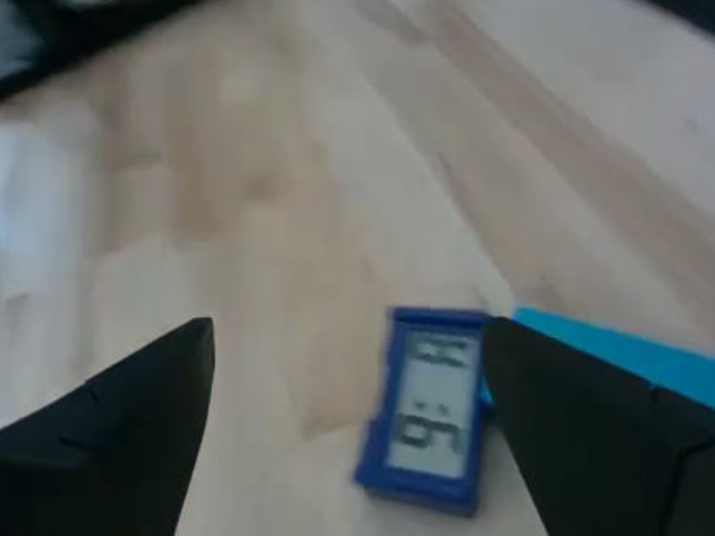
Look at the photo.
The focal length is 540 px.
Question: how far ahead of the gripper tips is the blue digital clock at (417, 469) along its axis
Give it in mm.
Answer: 29 millimetres

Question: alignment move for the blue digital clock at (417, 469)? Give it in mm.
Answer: right 24 millimetres, down 61 millimetres

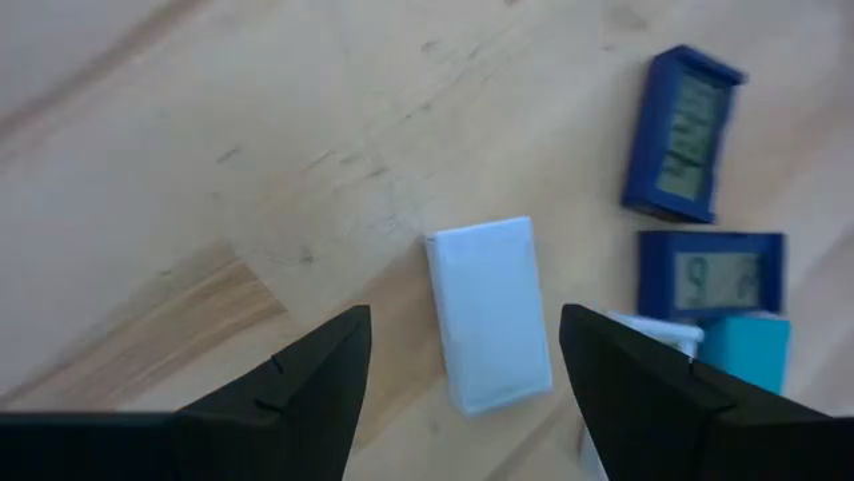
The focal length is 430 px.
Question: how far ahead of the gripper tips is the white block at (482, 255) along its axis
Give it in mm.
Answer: 35 millimetres

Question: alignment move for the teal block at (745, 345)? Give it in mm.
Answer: right 118 millimetres, down 43 millimetres

